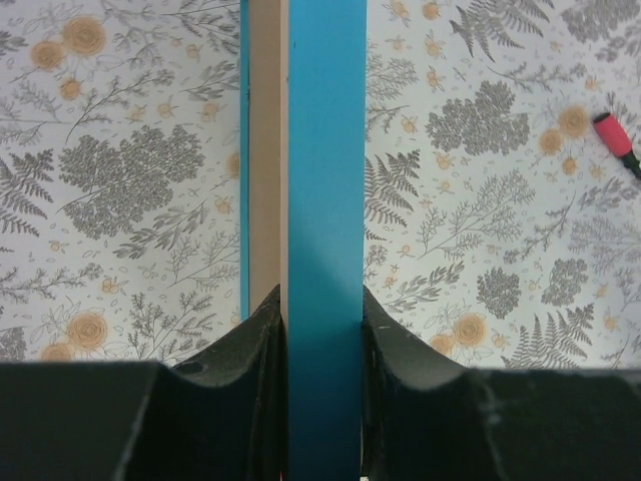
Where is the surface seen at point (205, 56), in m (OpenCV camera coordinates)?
(-0.128, -0.196, 0.414)

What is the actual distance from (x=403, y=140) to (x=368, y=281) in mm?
165

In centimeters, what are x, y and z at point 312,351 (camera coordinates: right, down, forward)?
(-0.3, 2.7, 9.6)

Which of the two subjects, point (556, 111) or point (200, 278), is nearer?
point (200, 278)

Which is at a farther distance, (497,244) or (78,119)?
(497,244)

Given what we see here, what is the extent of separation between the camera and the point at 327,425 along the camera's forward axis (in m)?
0.100

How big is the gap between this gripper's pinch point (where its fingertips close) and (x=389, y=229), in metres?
0.311

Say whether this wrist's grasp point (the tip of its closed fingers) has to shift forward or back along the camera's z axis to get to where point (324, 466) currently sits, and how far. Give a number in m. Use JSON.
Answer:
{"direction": "back", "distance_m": 0.048}

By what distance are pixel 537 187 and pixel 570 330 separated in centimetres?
18.5

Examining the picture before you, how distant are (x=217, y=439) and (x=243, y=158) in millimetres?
382

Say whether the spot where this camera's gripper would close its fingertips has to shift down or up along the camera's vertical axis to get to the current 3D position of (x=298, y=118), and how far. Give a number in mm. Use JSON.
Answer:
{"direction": "up", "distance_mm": 47}

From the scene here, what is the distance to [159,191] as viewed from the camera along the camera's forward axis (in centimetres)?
41.3

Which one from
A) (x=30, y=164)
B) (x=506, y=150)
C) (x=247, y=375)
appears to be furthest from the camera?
(x=506, y=150)

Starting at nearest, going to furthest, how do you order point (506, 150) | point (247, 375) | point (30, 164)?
point (247, 375), point (30, 164), point (506, 150)

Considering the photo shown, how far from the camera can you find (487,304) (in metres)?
0.472

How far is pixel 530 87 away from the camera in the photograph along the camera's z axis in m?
0.470

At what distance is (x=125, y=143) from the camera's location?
0.406 metres

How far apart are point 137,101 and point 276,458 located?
16.20 inches

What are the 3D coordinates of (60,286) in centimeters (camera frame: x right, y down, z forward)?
(-27.6, 4.6, 40.3)

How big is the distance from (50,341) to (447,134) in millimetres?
487

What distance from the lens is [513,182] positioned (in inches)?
18.56

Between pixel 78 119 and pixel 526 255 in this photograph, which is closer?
pixel 78 119

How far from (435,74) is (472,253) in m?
0.213

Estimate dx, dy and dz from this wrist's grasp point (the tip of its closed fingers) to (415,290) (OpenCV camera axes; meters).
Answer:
(0.105, 0.037, 0.309)

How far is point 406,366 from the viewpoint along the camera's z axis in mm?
73

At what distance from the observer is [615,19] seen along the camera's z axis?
0.483 m

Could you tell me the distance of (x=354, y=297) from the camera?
9.5 centimetres
